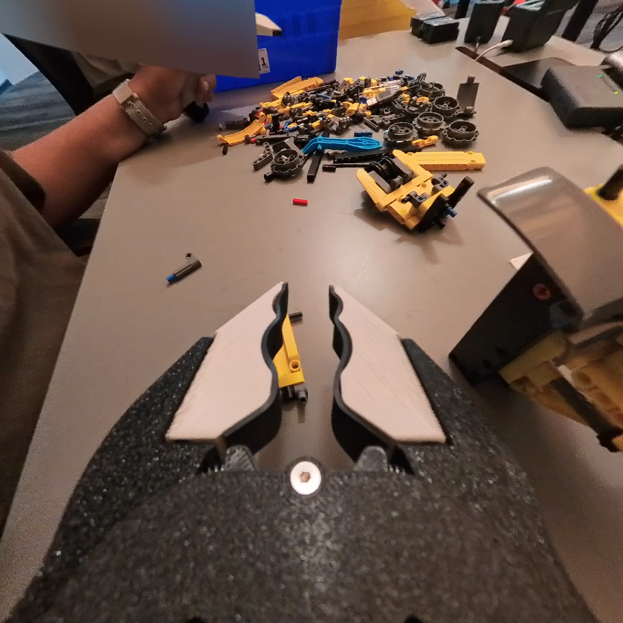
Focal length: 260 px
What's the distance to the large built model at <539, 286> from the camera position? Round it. Roughly 10 centimeters.
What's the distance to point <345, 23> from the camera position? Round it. Roughly 57 centimeters.
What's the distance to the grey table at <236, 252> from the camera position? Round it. Roughly 25 centimeters.
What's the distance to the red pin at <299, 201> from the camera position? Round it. Roughly 28 centimeters.
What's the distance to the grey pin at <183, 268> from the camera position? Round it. Roughly 23 centimeters.
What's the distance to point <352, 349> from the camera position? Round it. Roughly 9 centimeters.
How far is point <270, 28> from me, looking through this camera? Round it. Maybe 33 centimeters.
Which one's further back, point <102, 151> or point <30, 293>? point <102, 151>
